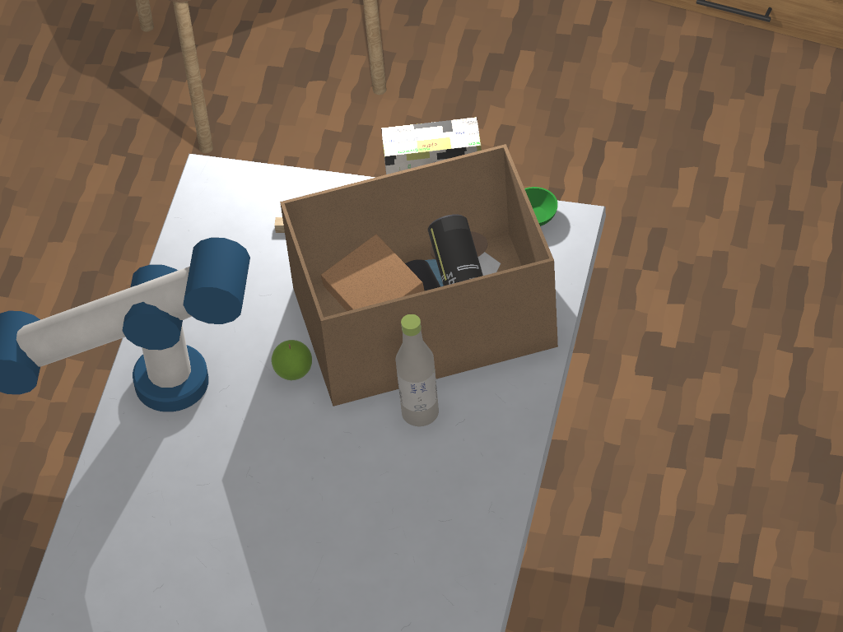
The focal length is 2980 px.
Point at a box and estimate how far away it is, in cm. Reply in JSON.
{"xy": [370, 276], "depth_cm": 477.2}
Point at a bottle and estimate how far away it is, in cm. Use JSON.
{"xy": [416, 375], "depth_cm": 465.7}
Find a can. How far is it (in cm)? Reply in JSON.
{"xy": [454, 249], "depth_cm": 476.4}
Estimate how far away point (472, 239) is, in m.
4.881
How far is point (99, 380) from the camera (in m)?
5.700
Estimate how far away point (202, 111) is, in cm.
595.8
